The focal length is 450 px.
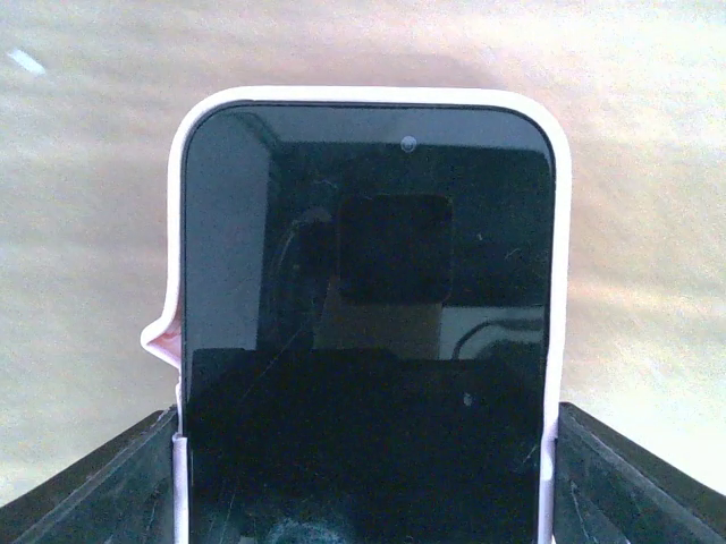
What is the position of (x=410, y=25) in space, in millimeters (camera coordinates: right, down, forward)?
(10, -52, 92)

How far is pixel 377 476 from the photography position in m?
0.08

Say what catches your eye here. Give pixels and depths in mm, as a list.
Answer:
- case [369,95]: 80 mm
- phone [369,317]: 79 mm

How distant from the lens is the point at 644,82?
92mm

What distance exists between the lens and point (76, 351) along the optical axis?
99 mm

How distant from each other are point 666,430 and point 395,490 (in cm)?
6.5

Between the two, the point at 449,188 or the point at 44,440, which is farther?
the point at 44,440

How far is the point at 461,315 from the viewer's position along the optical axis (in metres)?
0.08

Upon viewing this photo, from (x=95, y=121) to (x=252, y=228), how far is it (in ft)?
0.16

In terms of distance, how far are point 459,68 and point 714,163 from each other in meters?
0.06

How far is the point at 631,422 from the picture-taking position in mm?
98

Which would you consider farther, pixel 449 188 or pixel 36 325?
pixel 36 325

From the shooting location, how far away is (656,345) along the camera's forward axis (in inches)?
3.80

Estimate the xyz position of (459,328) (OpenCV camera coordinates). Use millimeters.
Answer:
(17, 9, 79)

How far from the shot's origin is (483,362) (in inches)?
3.12

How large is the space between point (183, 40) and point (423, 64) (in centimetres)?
5.1

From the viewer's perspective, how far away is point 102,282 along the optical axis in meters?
0.10
